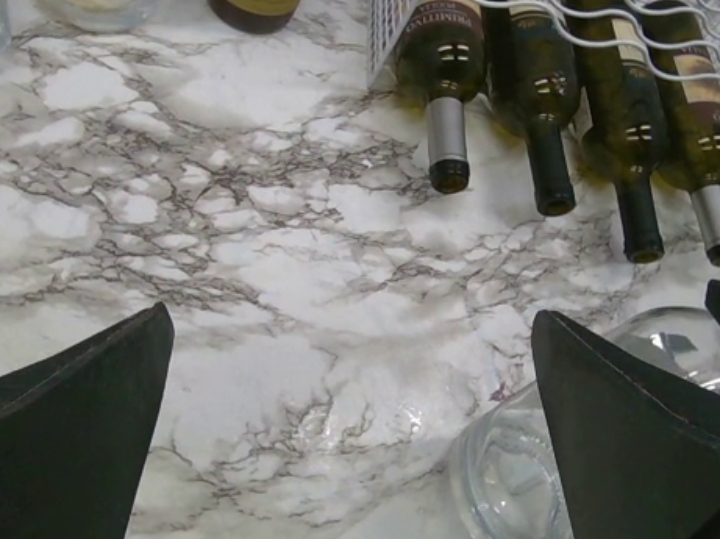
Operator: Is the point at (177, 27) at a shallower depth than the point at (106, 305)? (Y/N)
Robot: N
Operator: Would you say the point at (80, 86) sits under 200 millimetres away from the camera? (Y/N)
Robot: N
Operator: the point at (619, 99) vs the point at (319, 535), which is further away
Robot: The point at (619, 99) lies farther out.
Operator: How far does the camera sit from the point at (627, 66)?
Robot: It's 521 millimetres away.
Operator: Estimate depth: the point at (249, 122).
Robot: I'd estimate 447 millimetres.
